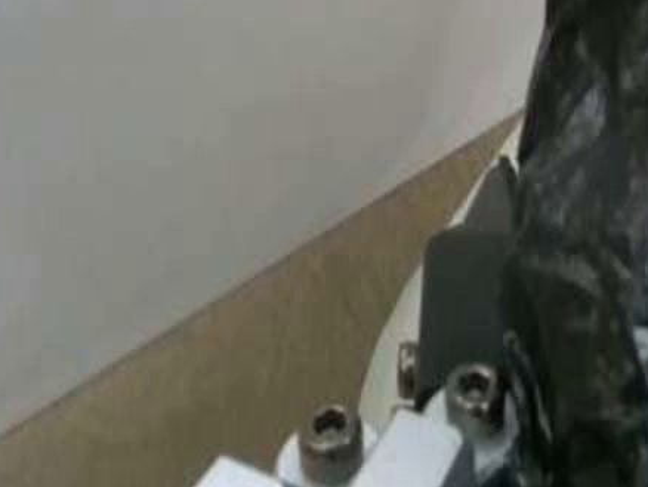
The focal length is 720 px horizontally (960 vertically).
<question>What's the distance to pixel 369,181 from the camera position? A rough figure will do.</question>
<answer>The depth at pixel 369,181 is 0.52 m.</answer>
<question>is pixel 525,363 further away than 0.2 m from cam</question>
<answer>No.</answer>
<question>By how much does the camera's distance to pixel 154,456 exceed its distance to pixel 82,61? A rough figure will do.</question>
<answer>Seen from the camera, pixel 154,456 lies further off than pixel 82,61 by about 0.09 m.</answer>
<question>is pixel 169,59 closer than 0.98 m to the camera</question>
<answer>Yes.</answer>
